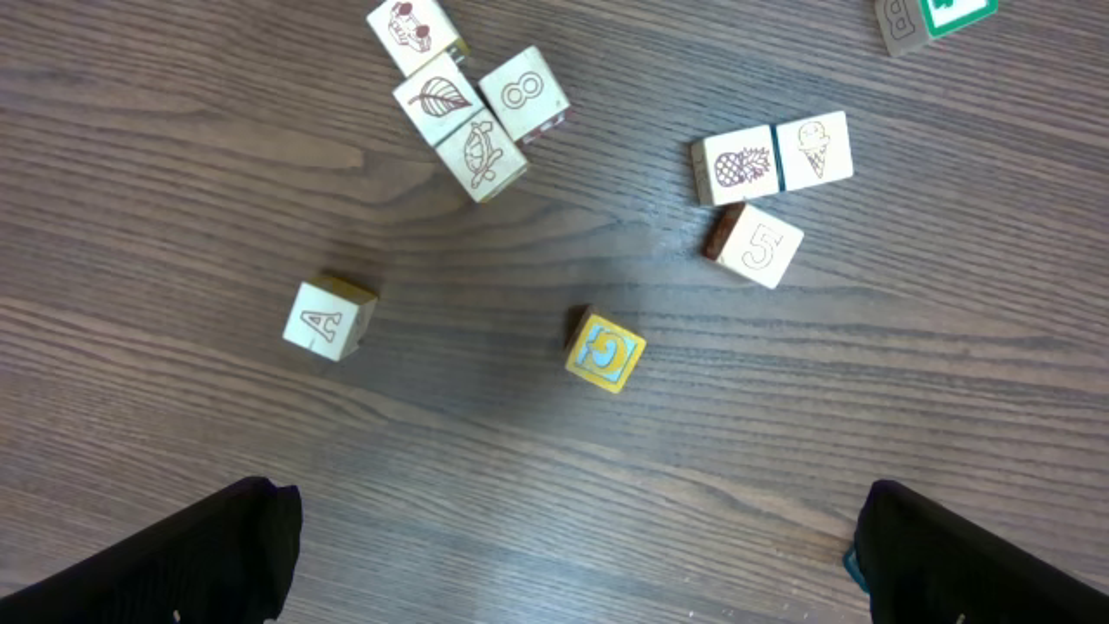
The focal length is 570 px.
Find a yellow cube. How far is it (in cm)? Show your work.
Location: (607, 347)
Edge pixels: (575, 336), (634, 366)
Size in the image = √((634 − 575)² + (366 − 336)²) = 66 px
Real size ≈ 3.1 cm
Distance from the camera = focal length × real size / size in the image = 570 × 3.1 / 66 = 26.8 cm
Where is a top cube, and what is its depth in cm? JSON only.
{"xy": [418, 49], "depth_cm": 24.4}
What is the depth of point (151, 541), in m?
0.07
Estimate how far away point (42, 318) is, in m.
0.30
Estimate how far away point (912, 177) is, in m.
0.28
